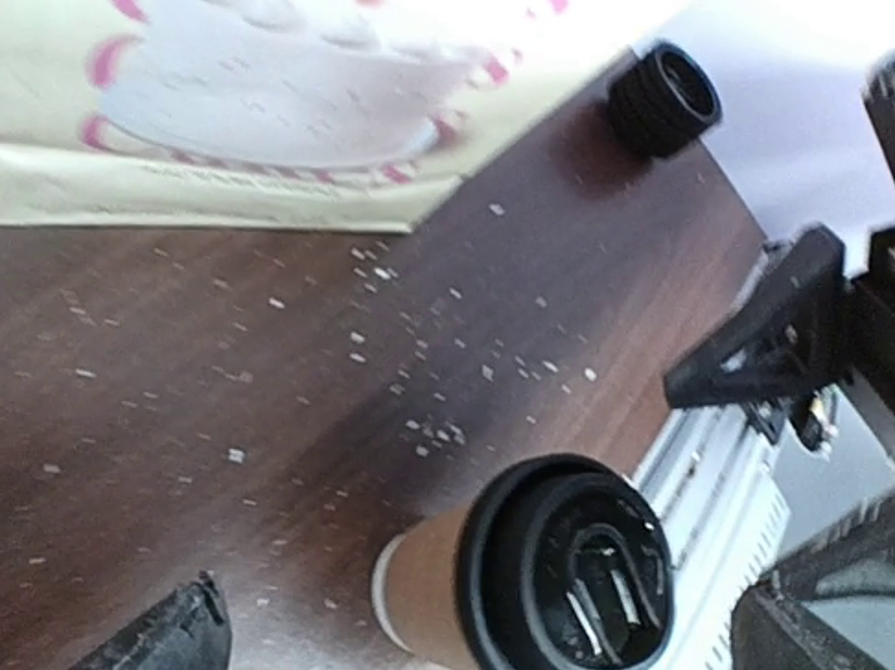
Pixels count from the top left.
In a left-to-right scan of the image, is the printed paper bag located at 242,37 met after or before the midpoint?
before
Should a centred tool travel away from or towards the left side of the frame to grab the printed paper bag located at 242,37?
towards
